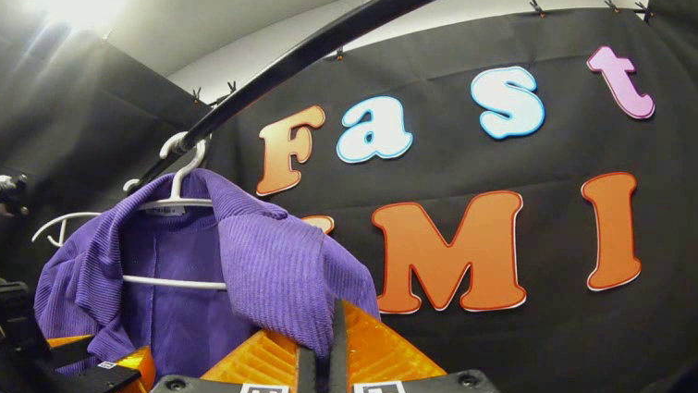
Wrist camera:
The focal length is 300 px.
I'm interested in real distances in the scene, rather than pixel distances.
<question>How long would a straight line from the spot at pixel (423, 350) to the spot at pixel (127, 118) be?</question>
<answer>Around 1242 millimeters</answer>
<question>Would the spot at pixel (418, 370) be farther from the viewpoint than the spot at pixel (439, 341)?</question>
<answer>No</answer>
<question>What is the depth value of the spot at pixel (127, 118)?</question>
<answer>Around 832 millimeters</answer>
